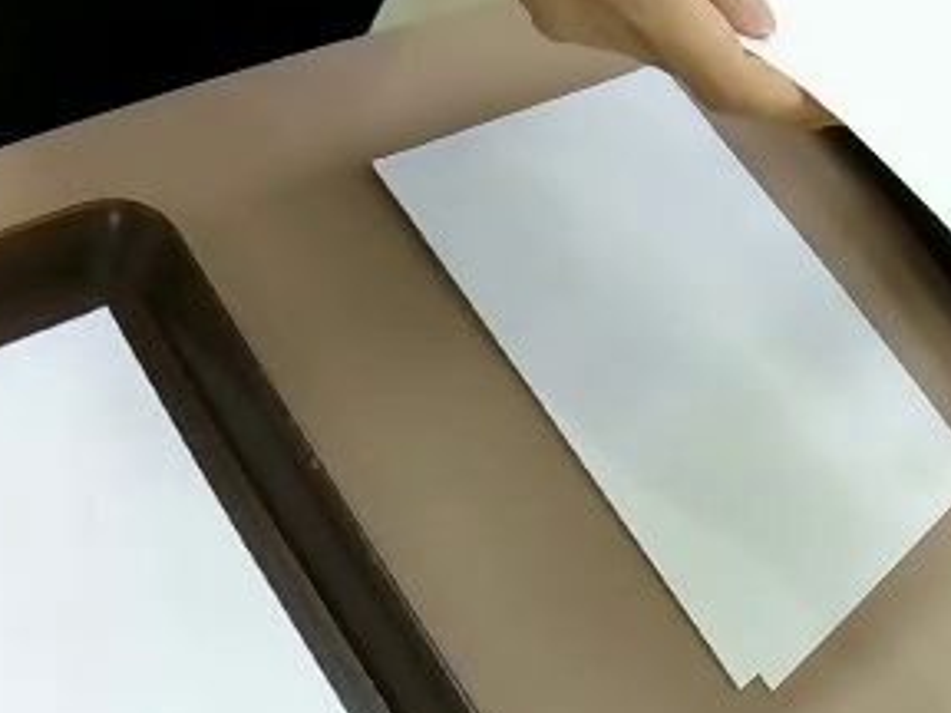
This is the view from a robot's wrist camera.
Give me a length estimate for the white rectangular sheet located at x=731, y=401. [centimeters] Round it. Answer in JSON. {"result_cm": 30}
what depth is the white rectangular sheet located at x=731, y=401 at
[centimeters] Round it. Answer in JSON. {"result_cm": 58}
